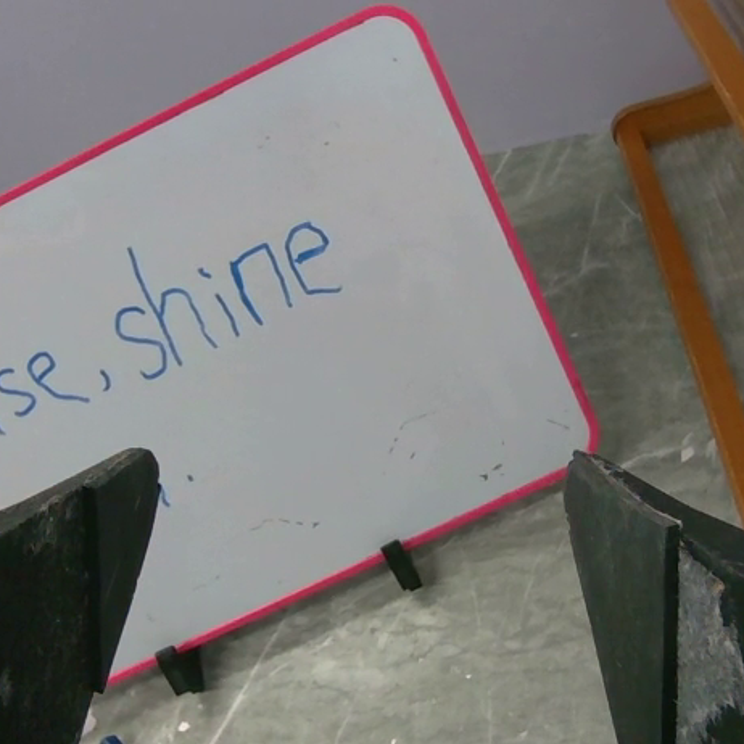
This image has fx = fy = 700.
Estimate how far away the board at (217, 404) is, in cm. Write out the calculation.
True span ≈ 29.7 cm
Opposite edges: (90, 150), (311, 592)
Span in pixels = √((311 − 90)² + (592 − 150)²) = 494 px
Depth = focal length × true span ÷ span in pixels = 700 × 29.7 ÷ 494 = 42.1 cm
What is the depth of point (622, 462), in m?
0.456
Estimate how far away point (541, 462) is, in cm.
43.3
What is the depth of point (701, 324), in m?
0.478
